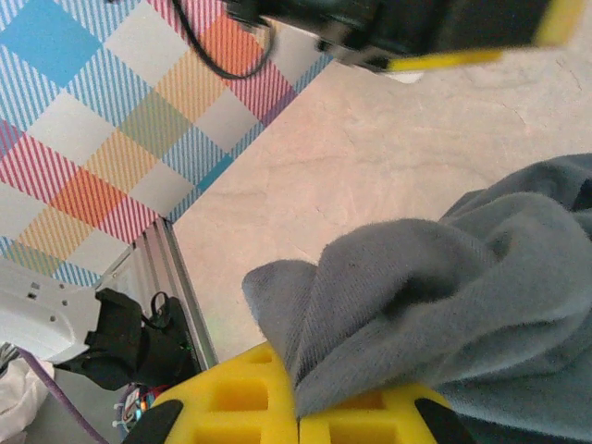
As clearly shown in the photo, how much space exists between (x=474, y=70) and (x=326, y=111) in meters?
0.208

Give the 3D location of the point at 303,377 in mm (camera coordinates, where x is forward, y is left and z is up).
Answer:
(67, -2, -28)

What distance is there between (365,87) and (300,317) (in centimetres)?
51.1

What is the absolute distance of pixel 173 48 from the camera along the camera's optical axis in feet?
1.801

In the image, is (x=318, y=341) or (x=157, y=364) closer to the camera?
(x=318, y=341)

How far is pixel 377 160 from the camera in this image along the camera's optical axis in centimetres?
44.3

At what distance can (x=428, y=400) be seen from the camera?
0.205 ft

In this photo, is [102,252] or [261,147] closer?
[261,147]

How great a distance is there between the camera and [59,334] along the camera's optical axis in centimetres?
32.6

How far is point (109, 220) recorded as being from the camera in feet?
2.136

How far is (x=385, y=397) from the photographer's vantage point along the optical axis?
0.065 m

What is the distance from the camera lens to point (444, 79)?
44.3 centimetres

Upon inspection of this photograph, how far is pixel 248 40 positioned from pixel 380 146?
307 millimetres

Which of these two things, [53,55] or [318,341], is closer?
[318,341]

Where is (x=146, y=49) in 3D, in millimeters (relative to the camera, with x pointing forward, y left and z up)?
(533, 215, 257)

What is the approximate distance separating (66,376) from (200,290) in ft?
1.010

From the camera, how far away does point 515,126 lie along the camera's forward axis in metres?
0.358
